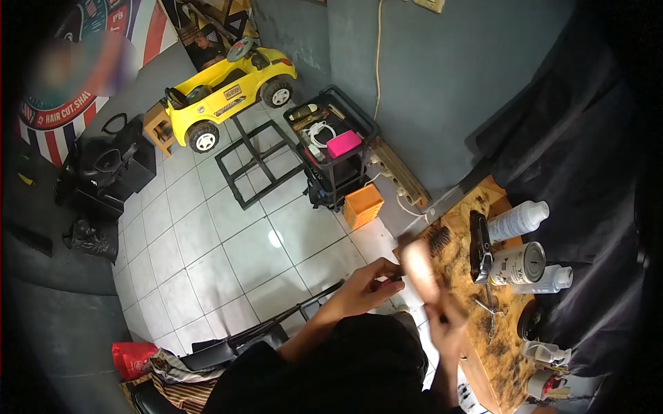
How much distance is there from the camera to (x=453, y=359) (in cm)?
24.7

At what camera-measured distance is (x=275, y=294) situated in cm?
125.5

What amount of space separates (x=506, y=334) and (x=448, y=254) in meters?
0.32

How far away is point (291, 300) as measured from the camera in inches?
48.66

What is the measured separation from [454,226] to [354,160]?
2.409 feet

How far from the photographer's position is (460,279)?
401mm

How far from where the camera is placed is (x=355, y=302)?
30.3 cm

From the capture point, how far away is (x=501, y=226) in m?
0.36

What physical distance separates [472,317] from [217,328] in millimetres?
1465

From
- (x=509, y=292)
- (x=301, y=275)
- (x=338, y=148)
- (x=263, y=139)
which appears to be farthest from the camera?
(x=263, y=139)

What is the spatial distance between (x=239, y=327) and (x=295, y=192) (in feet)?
3.31

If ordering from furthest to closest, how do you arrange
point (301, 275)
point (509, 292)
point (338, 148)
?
point (301, 275) > point (338, 148) > point (509, 292)

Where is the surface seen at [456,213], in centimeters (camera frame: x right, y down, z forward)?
(31.4, 0.2, 44.7)

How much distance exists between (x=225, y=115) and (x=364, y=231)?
3.520ft

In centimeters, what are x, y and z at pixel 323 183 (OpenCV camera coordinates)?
(-2.2, -15.7, 114.9)

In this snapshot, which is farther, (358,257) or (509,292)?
(358,257)

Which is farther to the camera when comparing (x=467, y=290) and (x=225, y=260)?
(x=225, y=260)

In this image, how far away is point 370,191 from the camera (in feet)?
3.73

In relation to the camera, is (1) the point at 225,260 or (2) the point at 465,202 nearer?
(2) the point at 465,202

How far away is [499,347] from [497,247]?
0.28 m

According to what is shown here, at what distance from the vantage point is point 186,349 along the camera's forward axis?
3.502ft

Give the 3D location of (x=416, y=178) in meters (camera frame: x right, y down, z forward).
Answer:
(0.346, -0.130, 0.765)

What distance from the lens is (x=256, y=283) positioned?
1.28 metres
